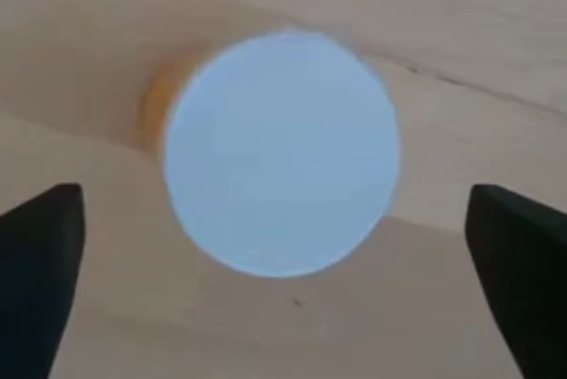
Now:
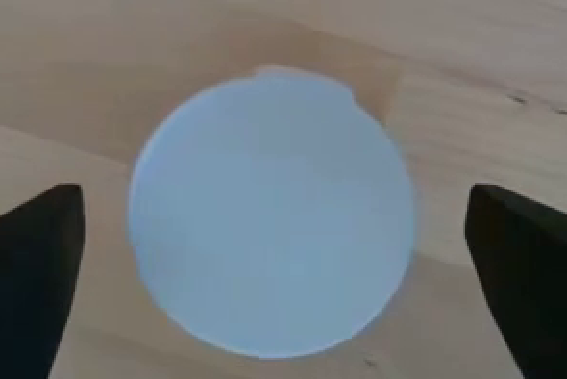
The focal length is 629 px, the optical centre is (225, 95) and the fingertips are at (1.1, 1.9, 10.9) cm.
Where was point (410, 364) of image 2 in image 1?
[335, 300]
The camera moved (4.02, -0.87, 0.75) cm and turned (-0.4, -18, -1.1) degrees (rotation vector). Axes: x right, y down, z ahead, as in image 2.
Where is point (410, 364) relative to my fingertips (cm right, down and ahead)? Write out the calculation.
Same point in image 1: (335, 300)
Lens distortion: small
With the camera's turn undone = (335, 300) rotated by (0.4, 18, 1.1) degrees = (553, 322)
Parallax in x = 553 − 410 = 143 px
Pixels from centre = 553 − 225 = 328 px
Depth = (focal length × move right − pixels from centre × move ahead) / parallax = (629 × 4.02 − 328 × 0.75) / 143 = (2528.58 − 246) / 143 = 2282.58 / 143 = 16.0 cm
Right of the camera = (x − centre x) × depth / focal length = (410 − 225) × 16.0 / 629 = 4.7 cm
Down from the camera = (y − centre y) × depth / focal length = (364 − 95) × 16.0 / 629 = 6.8 cm
From the fingertips = (right, down, depth) − fingertips = (4.7, 6.8, 16.0) − (1.1, 1.9, 10.9) = (3.6, 4.9, 5.1) cm
Between the fingers? no
